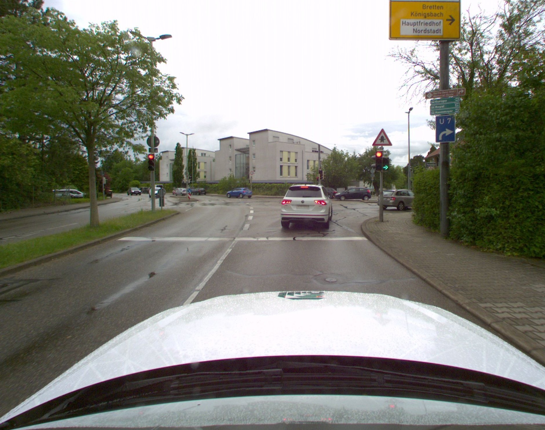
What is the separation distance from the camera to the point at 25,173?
18.5 m

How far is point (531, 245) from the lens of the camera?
5137mm

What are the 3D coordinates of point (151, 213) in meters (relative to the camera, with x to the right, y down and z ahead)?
(-5.75, -0.14, 14.20)

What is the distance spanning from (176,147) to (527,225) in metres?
79.6

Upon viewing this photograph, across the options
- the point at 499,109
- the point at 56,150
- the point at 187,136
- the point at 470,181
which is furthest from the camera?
the point at 187,136

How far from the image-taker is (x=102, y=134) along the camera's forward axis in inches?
407

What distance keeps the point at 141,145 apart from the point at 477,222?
447 inches

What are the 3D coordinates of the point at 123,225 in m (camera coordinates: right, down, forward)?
(-4.98, 0.31, 10.08)

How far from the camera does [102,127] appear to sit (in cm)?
893

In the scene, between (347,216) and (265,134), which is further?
(265,134)

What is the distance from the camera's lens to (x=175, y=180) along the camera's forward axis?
76.7 meters

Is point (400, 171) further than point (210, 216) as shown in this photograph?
Yes

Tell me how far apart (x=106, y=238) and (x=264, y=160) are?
4899 centimetres

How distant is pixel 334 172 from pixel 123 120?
3070 cm

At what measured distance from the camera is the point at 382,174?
5911 cm

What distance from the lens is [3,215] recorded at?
60.1ft

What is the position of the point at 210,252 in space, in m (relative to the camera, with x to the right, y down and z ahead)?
(-1.40, 0.84, 6.85)

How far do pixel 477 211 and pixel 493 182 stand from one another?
72 cm

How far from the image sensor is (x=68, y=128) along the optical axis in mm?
9505

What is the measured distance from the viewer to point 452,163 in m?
6.55

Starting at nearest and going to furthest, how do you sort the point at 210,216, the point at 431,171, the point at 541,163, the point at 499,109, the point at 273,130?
the point at 541,163 < the point at 499,109 < the point at 431,171 < the point at 210,216 < the point at 273,130

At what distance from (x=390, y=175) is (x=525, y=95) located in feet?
186

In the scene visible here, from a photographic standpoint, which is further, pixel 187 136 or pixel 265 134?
pixel 265 134
